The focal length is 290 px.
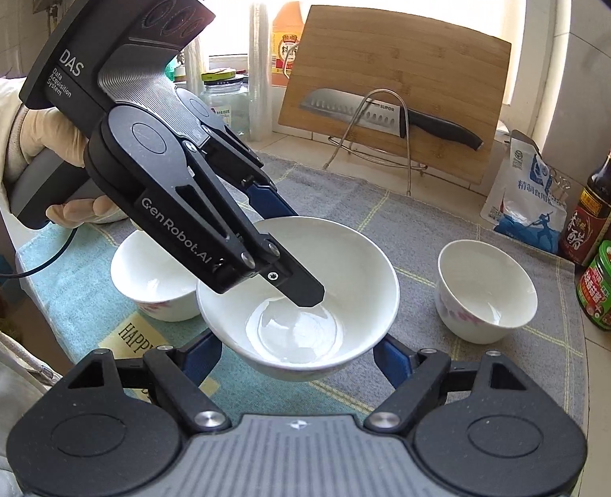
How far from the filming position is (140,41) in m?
0.092

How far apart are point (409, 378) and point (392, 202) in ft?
1.215

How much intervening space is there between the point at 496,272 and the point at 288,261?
0.793ft

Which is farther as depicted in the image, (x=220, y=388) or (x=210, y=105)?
(x=210, y=105)

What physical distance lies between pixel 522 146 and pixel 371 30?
30.5 cm

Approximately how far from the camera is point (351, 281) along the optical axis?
6.68 inches

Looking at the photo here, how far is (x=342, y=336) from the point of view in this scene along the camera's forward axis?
0.156m

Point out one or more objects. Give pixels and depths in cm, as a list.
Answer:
- mat [428, 238]: 35.5 cm
- cutting board [396, 71]: 39.2 cm
- knife [388, 115]: 40.9 cm
- big bowl [295, 330]: 15.8 cm

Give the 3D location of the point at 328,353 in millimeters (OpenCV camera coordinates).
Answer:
(12, 55, 149)

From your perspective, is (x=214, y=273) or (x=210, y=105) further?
(x=210, y=105)

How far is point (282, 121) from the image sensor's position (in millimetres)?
500

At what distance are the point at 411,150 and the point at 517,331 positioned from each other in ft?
0.966

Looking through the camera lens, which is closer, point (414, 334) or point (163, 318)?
point (163, 318)

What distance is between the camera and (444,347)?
0.237m

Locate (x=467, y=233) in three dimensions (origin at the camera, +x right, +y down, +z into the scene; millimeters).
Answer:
(225, -23, 370)

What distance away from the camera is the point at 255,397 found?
0.659ft

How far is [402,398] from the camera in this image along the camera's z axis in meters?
0.063

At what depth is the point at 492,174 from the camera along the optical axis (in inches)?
17.43
